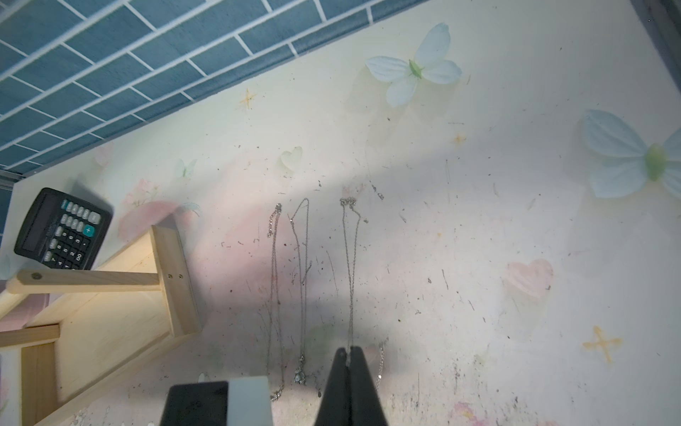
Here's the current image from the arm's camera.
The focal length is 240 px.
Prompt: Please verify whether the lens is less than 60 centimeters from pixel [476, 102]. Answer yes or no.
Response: Yes.

